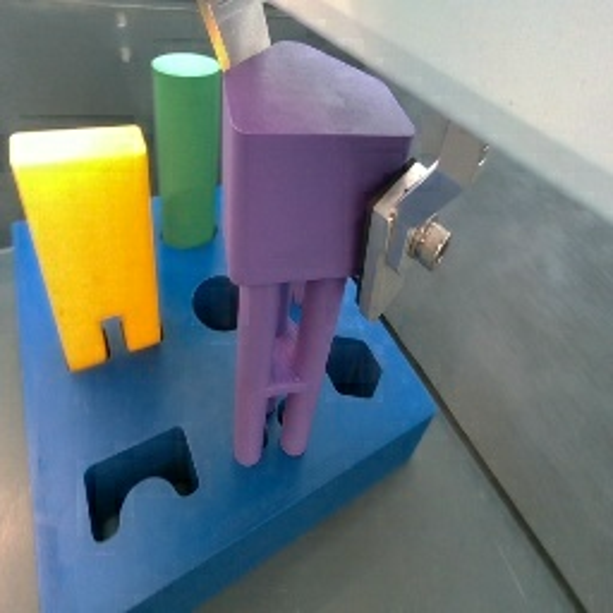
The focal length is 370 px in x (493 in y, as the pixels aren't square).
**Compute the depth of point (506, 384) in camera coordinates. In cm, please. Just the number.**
29.2

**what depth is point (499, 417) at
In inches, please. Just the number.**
11.4

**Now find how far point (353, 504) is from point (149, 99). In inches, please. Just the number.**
12.4

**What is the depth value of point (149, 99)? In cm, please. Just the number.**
34.5

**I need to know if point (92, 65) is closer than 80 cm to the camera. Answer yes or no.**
yes

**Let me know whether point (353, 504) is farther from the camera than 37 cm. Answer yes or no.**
no

